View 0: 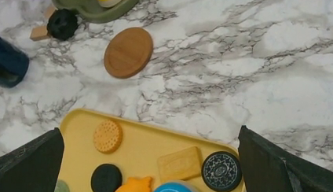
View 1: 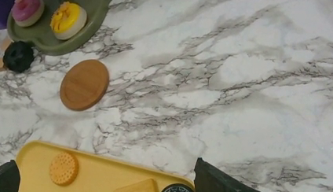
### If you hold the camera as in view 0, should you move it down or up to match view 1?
up

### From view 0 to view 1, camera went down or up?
up

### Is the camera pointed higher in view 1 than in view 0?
yes

